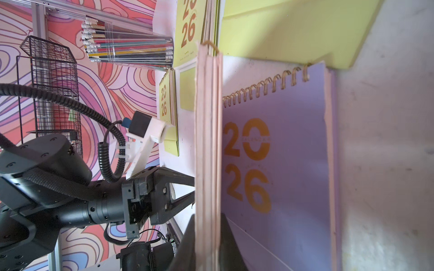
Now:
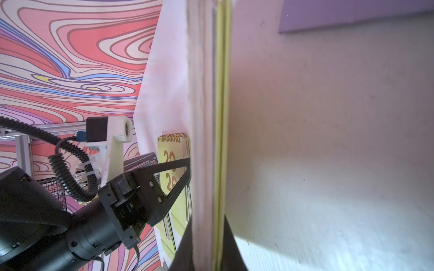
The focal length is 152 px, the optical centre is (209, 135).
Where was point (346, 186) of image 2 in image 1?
out of view
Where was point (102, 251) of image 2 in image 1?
moved
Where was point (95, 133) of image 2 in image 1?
moved
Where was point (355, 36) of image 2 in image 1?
out of view
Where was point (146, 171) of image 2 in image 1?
moved
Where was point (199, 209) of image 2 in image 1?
moved
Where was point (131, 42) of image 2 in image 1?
out of view
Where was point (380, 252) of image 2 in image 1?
out of view
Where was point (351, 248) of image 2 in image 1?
out of view
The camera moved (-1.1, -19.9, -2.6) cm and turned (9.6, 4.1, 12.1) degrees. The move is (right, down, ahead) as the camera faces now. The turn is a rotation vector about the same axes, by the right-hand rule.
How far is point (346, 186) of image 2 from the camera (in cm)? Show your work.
Same point in image 1: out of view, so can't triangulate
Estimated depth: about 8.8 cm
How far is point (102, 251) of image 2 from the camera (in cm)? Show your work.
Same point in image 1: it moved, so can't triangulate
Estimated depth: about 17.7 cm
